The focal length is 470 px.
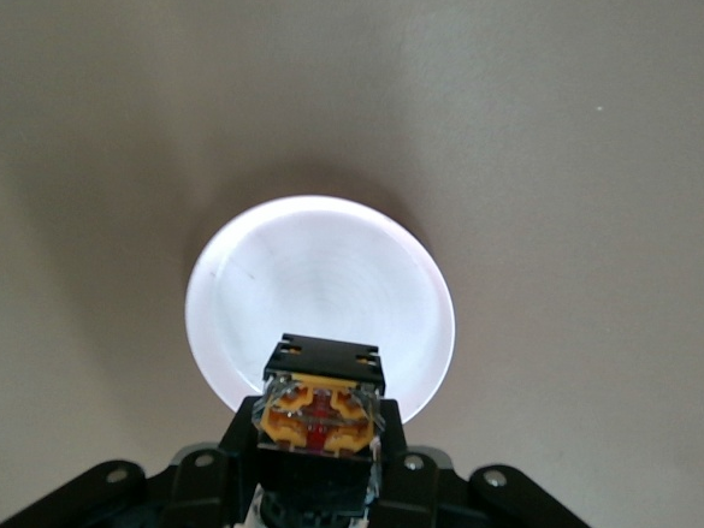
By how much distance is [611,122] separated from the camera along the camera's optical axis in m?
0.280

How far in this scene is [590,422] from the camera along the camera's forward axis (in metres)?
0.343

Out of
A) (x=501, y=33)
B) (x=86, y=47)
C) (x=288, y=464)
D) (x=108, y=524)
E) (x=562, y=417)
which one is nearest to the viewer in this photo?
(x=108, y=524)

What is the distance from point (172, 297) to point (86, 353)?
9.1 cm

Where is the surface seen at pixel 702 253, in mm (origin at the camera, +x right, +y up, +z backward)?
(228, 7, -299)

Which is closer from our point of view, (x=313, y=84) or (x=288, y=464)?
(x=288, y=464)

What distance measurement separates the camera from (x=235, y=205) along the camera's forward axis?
31.7 cm

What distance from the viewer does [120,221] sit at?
32.8cm

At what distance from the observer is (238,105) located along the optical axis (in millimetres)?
297

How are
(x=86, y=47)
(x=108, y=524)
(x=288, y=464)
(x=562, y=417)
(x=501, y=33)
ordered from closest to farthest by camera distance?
(x=108, y=524)
(x=288, y=464)
(x=501, y=33)
(x=86, y=47)
(x=562, y=417)

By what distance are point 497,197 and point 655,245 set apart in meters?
0.108

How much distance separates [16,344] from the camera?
0.367m

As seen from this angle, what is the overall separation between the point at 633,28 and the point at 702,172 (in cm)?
9.9

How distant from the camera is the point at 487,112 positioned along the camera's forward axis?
0.285m

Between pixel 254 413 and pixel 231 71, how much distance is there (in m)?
0.227

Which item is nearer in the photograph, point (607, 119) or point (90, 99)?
point (607, 119)

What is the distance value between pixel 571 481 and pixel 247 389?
0.852 feet

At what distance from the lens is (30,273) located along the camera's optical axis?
0.347 metres

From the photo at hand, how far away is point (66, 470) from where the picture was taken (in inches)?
15.80

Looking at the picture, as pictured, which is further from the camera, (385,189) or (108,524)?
(385,189)

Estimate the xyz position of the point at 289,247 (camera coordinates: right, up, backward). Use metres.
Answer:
(-0.043, 0.012, -0.320)

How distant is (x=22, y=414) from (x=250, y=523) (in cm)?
34.8

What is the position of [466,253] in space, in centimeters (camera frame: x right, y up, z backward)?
(7.7, 0.7, -31.3)
